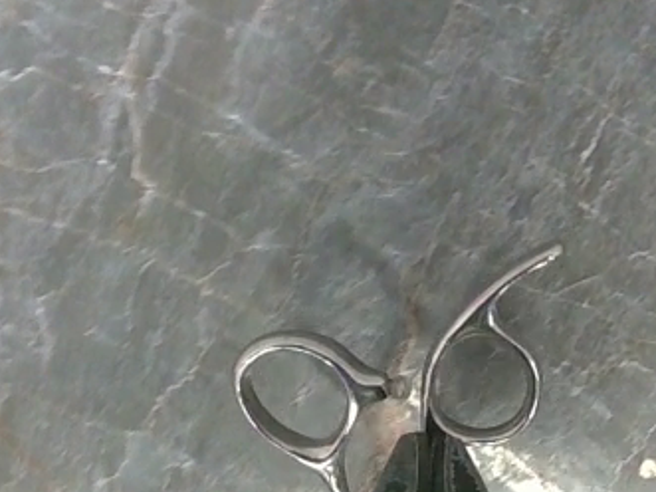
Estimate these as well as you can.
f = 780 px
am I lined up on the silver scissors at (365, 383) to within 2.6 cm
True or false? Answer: true
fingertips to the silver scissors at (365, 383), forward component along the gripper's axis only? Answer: 0.021 m more.
